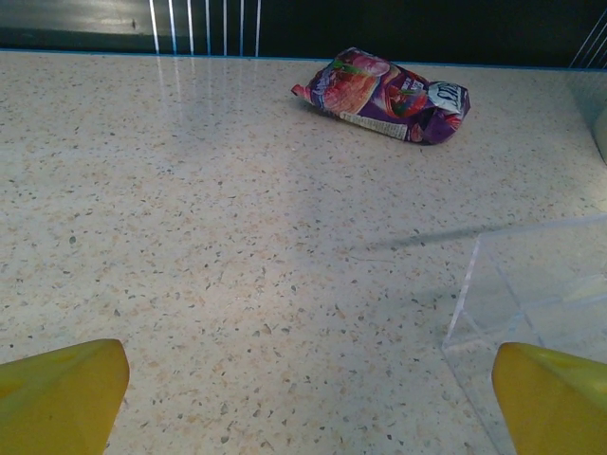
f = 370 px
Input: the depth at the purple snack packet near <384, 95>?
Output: approximately 11.8 in
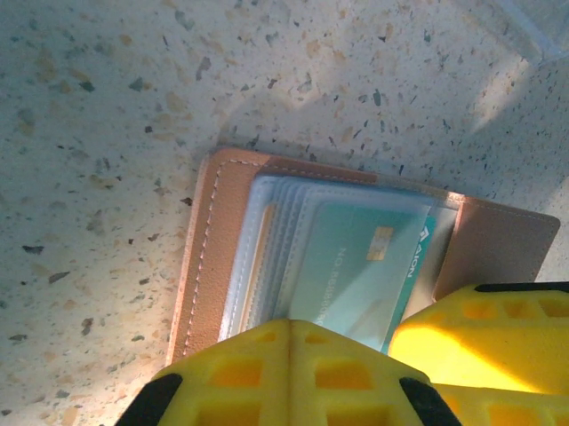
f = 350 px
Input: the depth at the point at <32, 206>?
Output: approximately 2.5 in
